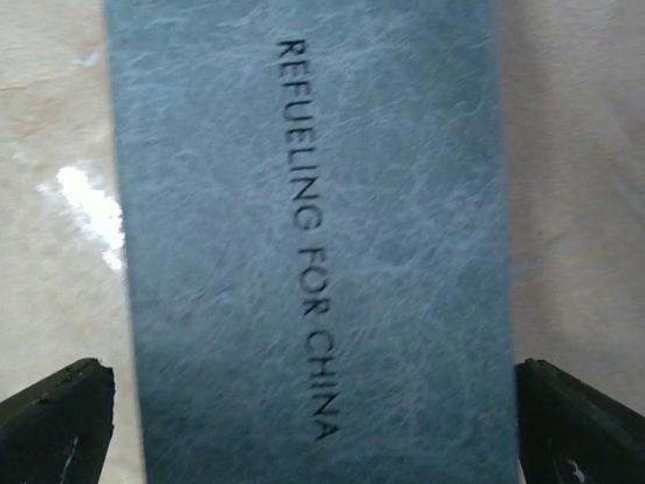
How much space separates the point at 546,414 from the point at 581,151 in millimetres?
59

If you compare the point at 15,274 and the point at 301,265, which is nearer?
the point at 301,265

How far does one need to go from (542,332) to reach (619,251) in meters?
0.026

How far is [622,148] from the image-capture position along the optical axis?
105mm

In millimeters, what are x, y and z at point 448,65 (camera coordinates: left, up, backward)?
(-22, 30, -78)

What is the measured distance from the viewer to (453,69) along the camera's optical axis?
0.257ft

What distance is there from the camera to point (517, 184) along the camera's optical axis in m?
0.107

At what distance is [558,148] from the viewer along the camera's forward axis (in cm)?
10.6

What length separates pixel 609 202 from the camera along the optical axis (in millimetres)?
106

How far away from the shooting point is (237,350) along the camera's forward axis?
7.9 cm

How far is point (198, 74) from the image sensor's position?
7.7 cm

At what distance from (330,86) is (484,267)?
41 mm

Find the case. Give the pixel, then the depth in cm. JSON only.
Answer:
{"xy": [308, 183], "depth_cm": 7.8}

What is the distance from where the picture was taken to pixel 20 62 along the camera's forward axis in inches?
4.33

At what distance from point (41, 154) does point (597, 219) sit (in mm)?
135

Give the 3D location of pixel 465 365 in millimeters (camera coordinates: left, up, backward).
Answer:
(-25, -21, -80)

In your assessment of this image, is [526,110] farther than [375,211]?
Yes
